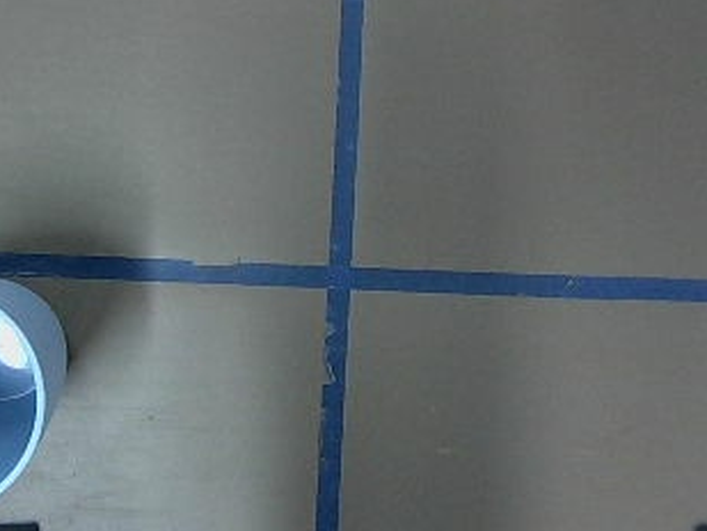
I need the actual distance from the surface at 220,138 to the surface at 387,44, not the on-screen one. Looks like 0.084 metres.
Guess how far the surface at 186,463 is from the lens. The surface at 186,463 sits about 0.472 metres away.
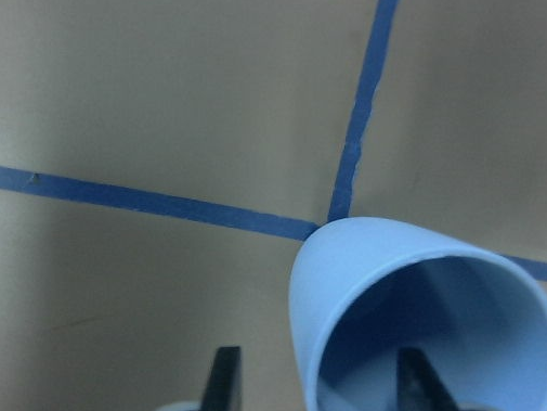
I need the actual distance from the surface at 290,245 to the surface at 59,363, not the on-screen one. Looks like 0.152 metres.
Guess how far the surface at 290,245 is from the lens. The surface at 290,245 sits about 0.294 metres away.
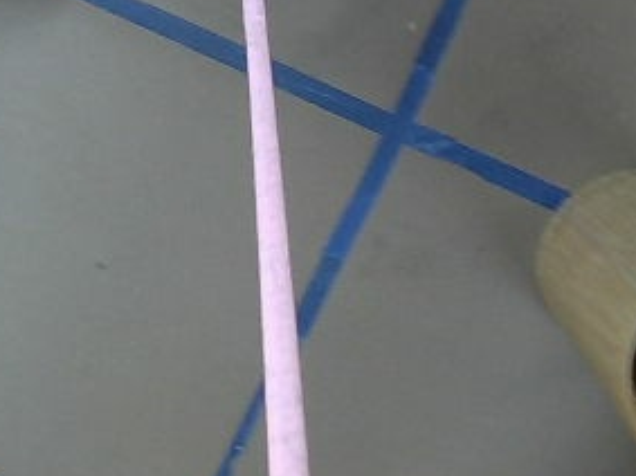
I need the actual distance from the surface at 12,194 to the surface at 470,209, not the on-screen one. Looks like 0.199 metres.
Guess how far the surface at 12,194 is from the lens. The surface at 12,194 sits about 0.450 metres away.
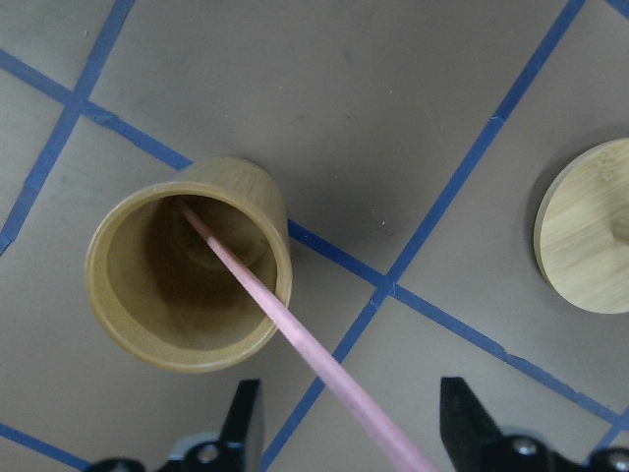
I need the actual distance from the surface at 199,290 to the surface at 393,186, not the on-screen one. Looks like 0.146 metres.
Guess how far the surface at 579,190 is from the lens. The surface at 579,190 sits about 0.313 metres away.
